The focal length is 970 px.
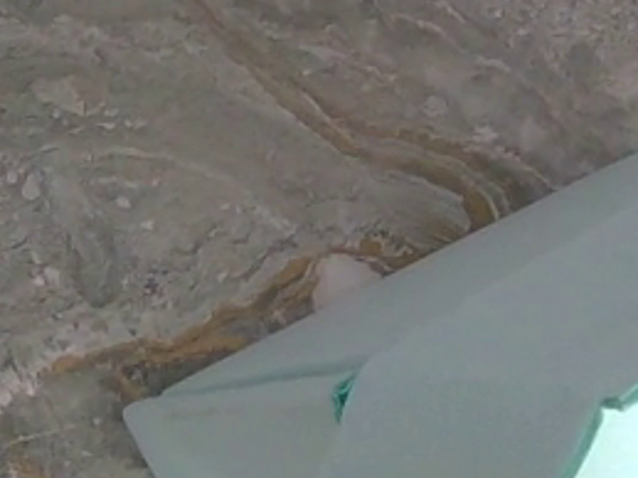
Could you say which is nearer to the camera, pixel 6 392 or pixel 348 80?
pixel 6 392

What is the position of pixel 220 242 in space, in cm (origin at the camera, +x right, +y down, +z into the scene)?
(-2.1, 0.1, 21.7)

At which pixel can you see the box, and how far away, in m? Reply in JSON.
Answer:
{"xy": [621, 368], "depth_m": 0.090}

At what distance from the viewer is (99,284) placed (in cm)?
20.6

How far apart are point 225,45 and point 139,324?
0.220ft

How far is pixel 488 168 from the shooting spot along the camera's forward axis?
24.5 centimetres

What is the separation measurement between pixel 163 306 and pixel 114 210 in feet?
0.07

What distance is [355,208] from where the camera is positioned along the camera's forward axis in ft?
0.75

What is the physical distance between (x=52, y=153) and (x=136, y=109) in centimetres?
2.0

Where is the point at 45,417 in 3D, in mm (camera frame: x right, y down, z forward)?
(-53, 35, 197)

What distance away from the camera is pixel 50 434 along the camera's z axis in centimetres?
19.7

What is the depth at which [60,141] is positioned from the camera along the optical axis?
209mm

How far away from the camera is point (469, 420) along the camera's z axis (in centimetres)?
9.2

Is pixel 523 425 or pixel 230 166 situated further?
pixel 230 166

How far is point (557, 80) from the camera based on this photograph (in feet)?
0.85

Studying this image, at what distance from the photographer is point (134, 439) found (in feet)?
0.66

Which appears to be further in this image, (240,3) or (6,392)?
(240,3)

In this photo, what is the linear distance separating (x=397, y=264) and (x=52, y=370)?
0.264 feet
